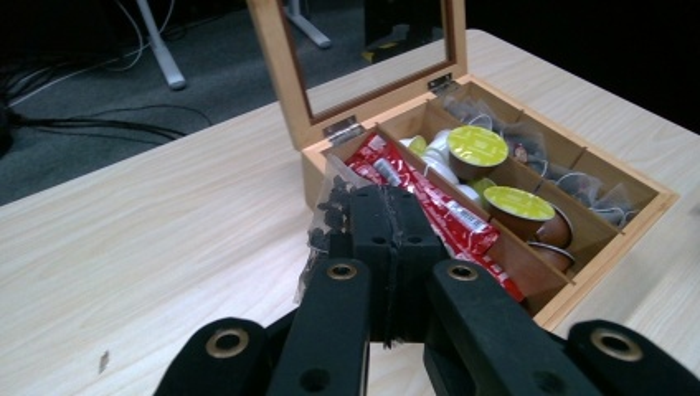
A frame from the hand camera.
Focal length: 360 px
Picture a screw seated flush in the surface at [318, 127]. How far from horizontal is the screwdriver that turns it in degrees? 25
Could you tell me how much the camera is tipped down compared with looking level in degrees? 50
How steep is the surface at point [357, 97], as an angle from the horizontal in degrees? 25
